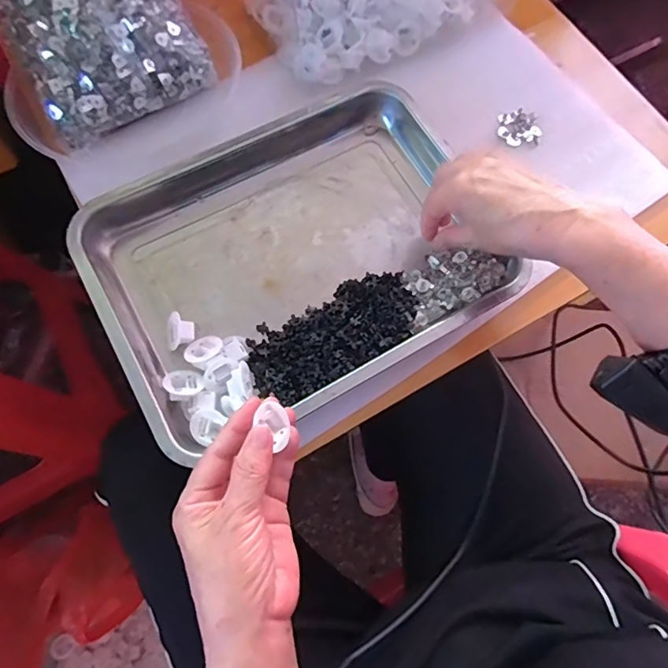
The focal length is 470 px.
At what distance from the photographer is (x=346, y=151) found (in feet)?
1.70

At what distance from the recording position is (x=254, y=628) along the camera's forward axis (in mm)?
265

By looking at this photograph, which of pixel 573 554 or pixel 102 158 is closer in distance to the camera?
pixel 573 554

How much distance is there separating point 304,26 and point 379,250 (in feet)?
0.90

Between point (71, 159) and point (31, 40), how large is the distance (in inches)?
4.45

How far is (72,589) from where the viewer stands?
68.7 cm

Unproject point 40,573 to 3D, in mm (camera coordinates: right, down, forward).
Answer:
(-535, 437, 865)

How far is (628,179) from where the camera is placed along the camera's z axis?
21.02 inches

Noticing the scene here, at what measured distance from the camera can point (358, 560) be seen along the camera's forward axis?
0.89 metres

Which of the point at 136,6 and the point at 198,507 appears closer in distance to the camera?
the point at 198,507

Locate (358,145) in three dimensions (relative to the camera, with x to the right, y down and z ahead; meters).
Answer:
(0.027, -0.206, 0.518)

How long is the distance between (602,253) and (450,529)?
0.34 metres

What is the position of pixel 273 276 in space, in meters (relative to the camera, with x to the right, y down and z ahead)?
(-0.059, -0.056, 0.466)

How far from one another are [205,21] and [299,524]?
807mm

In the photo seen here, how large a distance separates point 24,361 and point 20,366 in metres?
0.01

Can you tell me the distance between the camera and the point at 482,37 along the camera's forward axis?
57.0 cm

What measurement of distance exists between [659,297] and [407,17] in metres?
0.41

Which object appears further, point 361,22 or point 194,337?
point 361,22

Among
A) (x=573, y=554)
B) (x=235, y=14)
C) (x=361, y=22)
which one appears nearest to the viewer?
(x=573, y=554)

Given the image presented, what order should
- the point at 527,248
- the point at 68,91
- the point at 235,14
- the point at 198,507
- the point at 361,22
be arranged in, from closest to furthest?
the point at 198,507, the point at 527,248, the point at 68,91, the point at 361,22, the point at 235,14

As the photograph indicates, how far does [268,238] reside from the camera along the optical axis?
0.48 meters

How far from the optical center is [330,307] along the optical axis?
1.480ft

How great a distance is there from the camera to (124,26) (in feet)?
1.55
